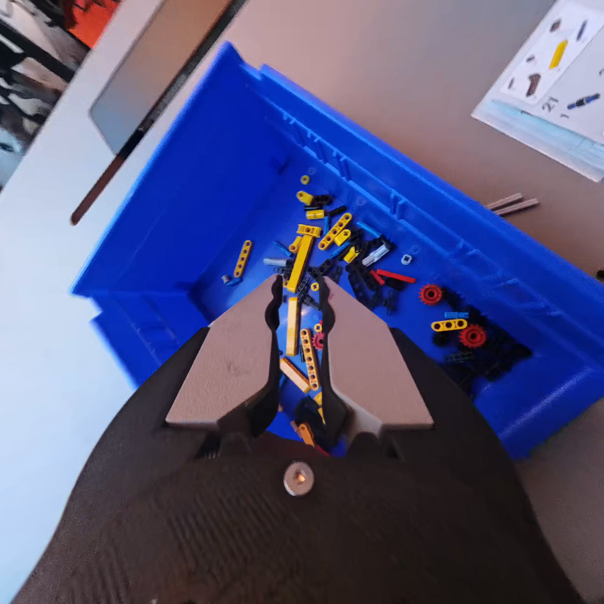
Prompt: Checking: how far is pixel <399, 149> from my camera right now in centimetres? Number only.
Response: 22.0

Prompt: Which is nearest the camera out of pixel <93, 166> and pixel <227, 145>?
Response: pixel <227, 145>

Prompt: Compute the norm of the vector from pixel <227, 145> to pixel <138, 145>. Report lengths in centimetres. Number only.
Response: 20.6

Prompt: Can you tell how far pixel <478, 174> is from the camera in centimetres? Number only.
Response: 20.0

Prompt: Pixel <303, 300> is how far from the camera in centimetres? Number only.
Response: 23.6

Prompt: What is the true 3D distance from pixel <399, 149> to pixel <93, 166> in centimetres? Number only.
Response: 39.7

